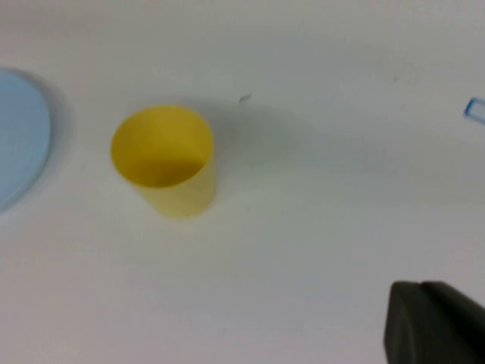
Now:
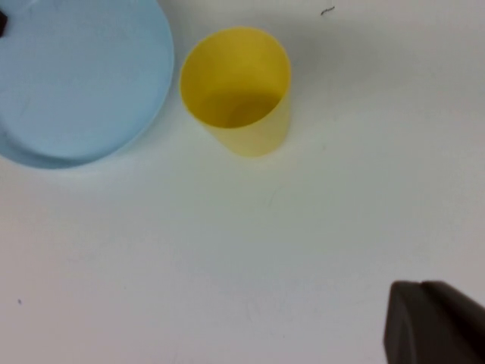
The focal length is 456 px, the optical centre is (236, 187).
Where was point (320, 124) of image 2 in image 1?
[241, 191]
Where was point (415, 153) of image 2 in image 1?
[324, 216]
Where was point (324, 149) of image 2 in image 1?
[245, 212]
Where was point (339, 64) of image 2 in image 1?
[256, 140]
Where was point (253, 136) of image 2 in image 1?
[180, 197]
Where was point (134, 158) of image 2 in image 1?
[61, 224]
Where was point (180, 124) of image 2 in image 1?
[110, 191]
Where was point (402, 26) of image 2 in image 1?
[308, 110]
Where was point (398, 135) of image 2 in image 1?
[309, 200]
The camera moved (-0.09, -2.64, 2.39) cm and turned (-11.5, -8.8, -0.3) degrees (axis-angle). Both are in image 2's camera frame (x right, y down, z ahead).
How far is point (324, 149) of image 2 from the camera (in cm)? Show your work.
In image 1: (245, 212)
Lens distortion: small
With the camera's turn undone = (245, 212) rotated by (11.5, 8.8, 0.3) degrees = (317, 120)
Disparity in y = 120 - 149 = -29 px
Pixels from centre = 120 - 187 = -67 px
Depth = (focal length · move down - pixels from centre · move ahead) / disparity = (456 · (-2.64) - (-67) · 2.39) / (-29) = (-1203.84 - (-160.13)) / (-29) = -1043.71 / (-29) = 36.0 cm
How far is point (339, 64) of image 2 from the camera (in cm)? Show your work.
In image 1: (256, 140)
Lens distortion: small
With the camera's turn undone = (256, 140) rotated by (11.5, 8.8, 0.3) degrees = (330, 42)
Disparity in y = 42 - 64 = -22 px
Pixels from centre = 42 - 187 = -145 px
Depth = (focal length · move down - pixels from centre · move ahead) / disparity = (456 · (-2.64) - (-145) · 2.39) / (-22) = (-1203.84 - (-346.55)) / (-22) = -857.29 / (-22) = 39.0 cm
